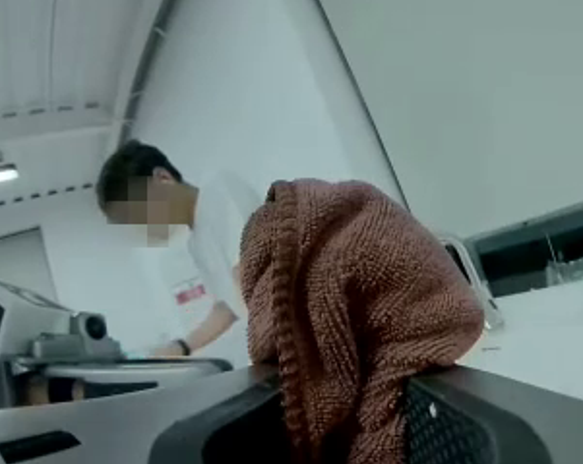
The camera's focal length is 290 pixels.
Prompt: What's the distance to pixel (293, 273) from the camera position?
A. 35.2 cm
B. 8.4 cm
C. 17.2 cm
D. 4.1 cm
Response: B

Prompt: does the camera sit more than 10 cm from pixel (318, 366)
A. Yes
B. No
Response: B

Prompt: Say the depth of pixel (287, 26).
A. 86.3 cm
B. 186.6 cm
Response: A

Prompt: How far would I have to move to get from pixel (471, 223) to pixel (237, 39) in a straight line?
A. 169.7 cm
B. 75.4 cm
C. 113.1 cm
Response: C

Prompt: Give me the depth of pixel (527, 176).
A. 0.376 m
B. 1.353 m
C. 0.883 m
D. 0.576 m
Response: D

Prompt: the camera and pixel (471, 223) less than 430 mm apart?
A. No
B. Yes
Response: A

